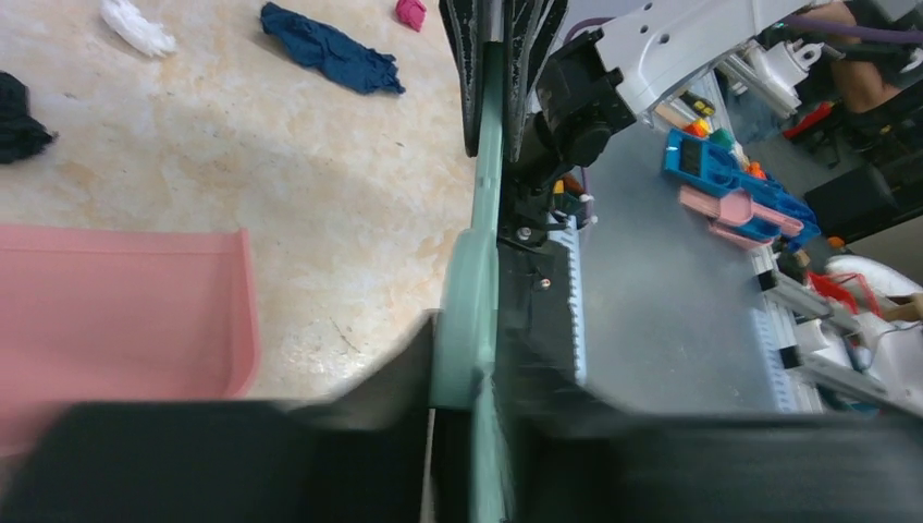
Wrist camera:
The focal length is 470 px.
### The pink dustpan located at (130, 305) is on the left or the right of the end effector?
It's left for the pink dustpan located at (130, 305).

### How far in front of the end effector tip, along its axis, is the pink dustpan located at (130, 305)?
I'd say 7 centimetres.

